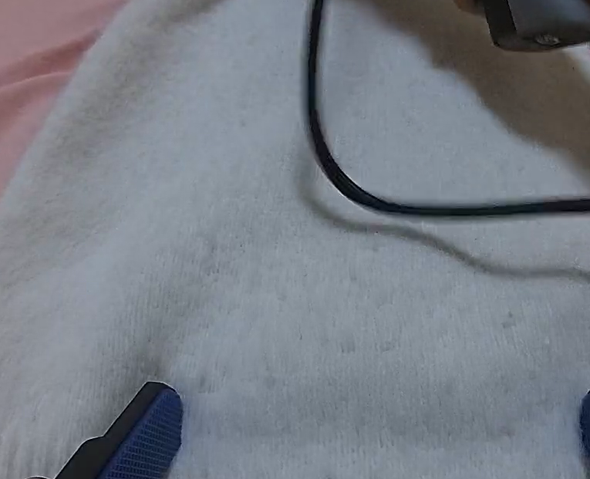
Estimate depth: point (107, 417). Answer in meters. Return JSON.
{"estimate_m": 0.095}
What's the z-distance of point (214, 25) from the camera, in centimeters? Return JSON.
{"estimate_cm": 20.0}
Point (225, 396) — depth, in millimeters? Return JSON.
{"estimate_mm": 98}
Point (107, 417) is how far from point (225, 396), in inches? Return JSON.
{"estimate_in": 1.1}
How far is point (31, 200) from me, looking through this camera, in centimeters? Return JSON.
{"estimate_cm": 12.8}
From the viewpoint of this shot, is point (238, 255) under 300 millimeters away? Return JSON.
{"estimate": true}
